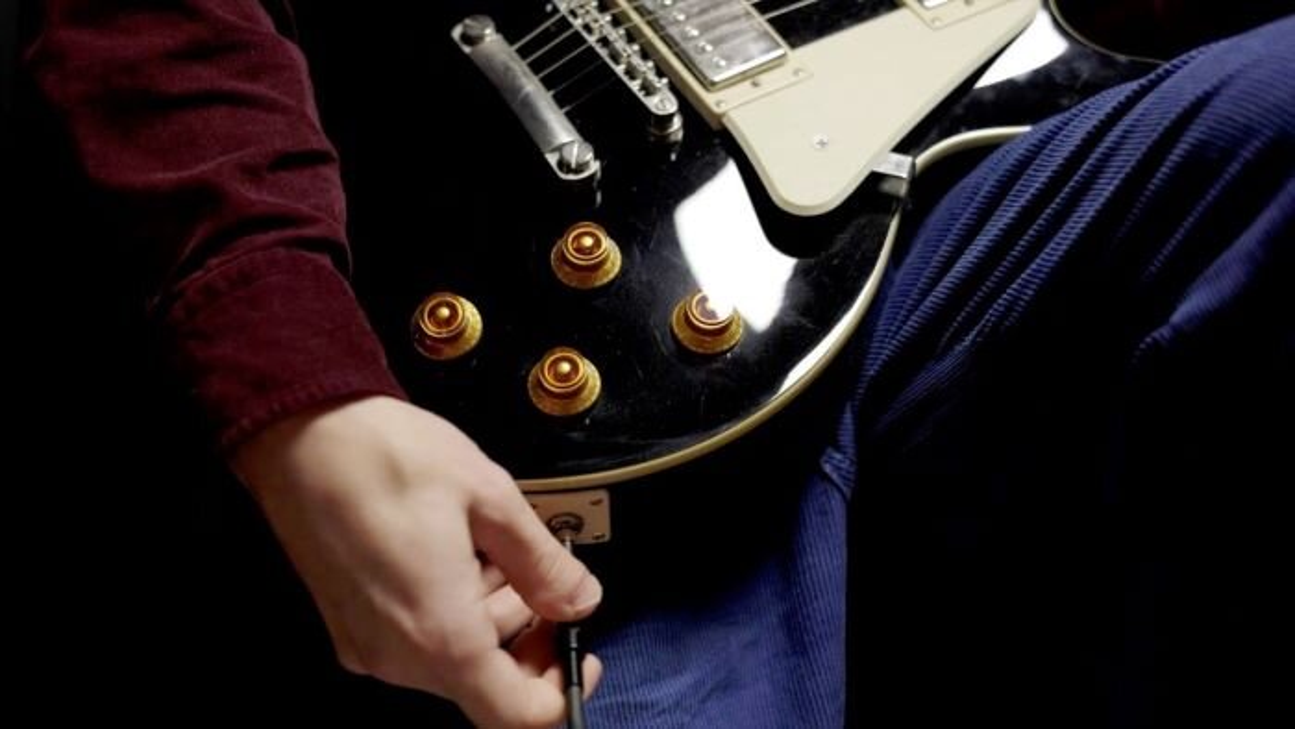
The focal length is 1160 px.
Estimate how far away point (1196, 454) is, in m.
0.554
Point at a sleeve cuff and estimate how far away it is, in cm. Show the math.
Location: (272, 341)
Endpoints: (167, 343), (378, 343)
Size in the image = 378 − 167 = 211 px
Real size ≈ 8.8 cm
Distance = focal length × real size ÷ size in the image = 1160 × 8.8 ÷ 211 = 48.4 cm
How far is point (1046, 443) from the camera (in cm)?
64.4
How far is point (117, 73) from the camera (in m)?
0.539
